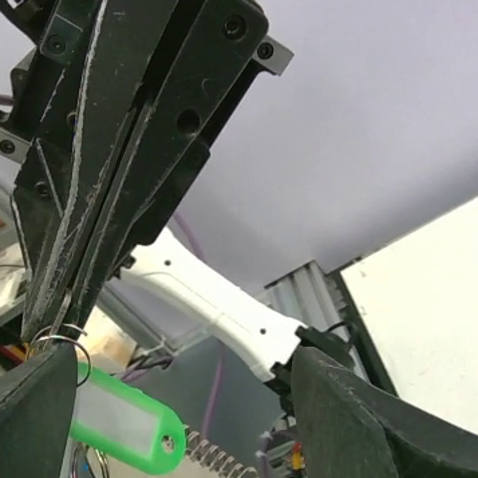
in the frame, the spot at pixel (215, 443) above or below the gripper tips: below
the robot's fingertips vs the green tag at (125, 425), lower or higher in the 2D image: higher
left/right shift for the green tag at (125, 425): 0.015 m to the left
